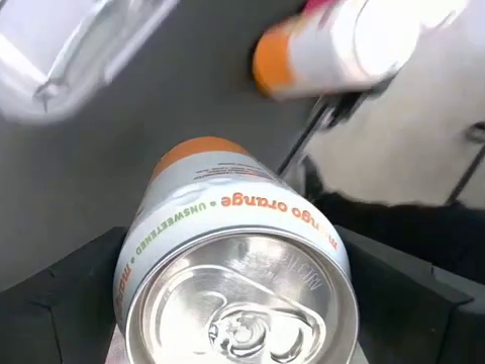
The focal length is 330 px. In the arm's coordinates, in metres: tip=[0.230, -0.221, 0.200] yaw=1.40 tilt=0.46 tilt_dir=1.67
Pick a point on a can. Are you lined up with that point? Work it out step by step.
Can: pixel (234, 294)
Where the gripper would land: (225, 242)
Error right in the image: about -0.014 m (as if seen from straight overhead; perspective puts the point's pixel right of the landing spot)
Error up in the image: about 0.001 m
Image right, in the arm's axes = (cos(yaw), sin(yaw)) = (cos(1.40), sin(1.40)) = (0.170, 0.985)
Image up, in the arm's axes = (-sin(yaw), cos(yaw)) = (-0.985, 0.170)
Move = error right * image right + error up * image up = -0.014 * (0.170, 0.985) + 0.001 * (-0.985, 0.170) = (-0.003, -0.014) m
Goal = tip + move = (0.230, -0.221) + (-0.003, -0.014) = (0.227, -0.235) m
Length of the move = sqrt((-0.003)^2 + (-0.014)^2) = 0.014 m
Lined up (within 0.02 m)? 0.014 < 0.02, so yes
